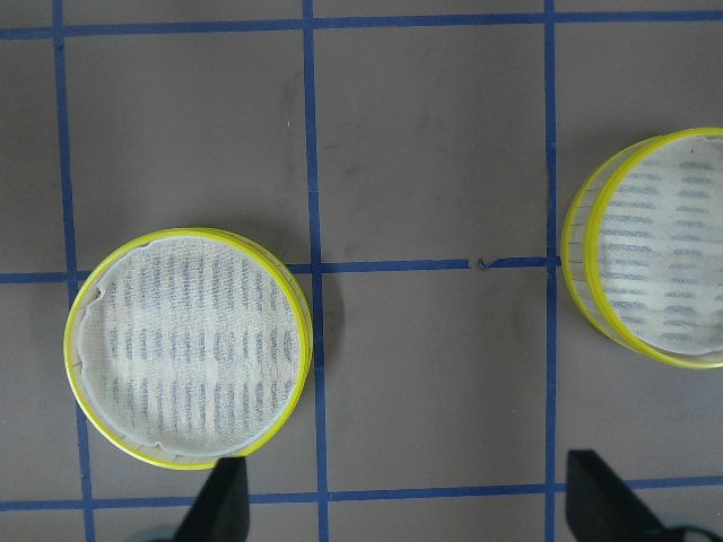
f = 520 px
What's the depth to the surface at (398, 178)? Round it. I'd say 20 inches.
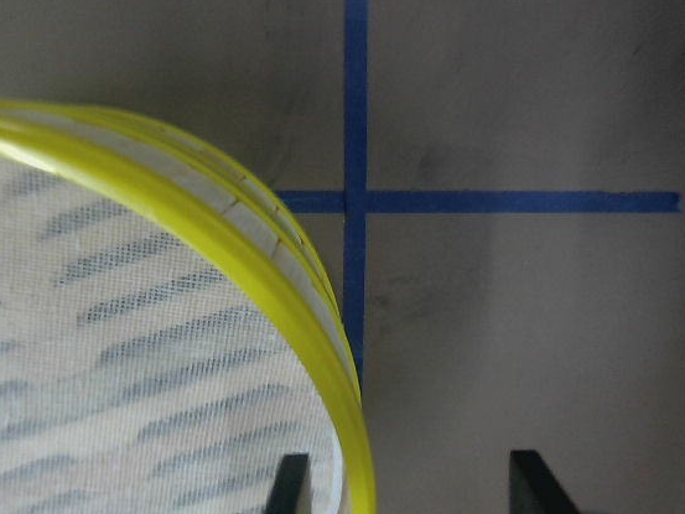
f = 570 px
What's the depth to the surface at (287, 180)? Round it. I'd say 10 inches.
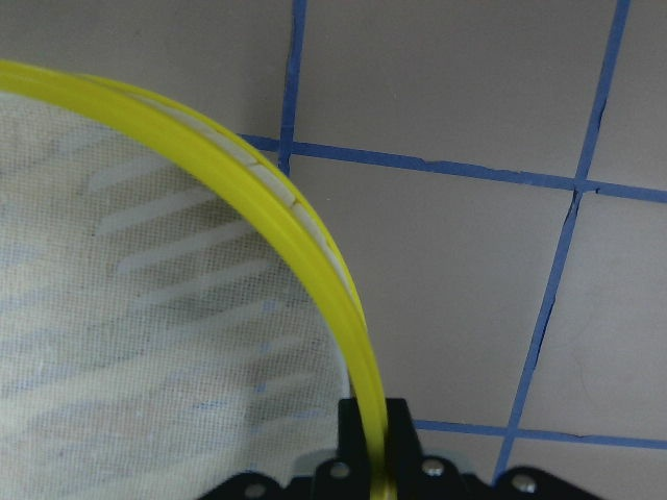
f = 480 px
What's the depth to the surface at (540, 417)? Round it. I'd say 18 inches.
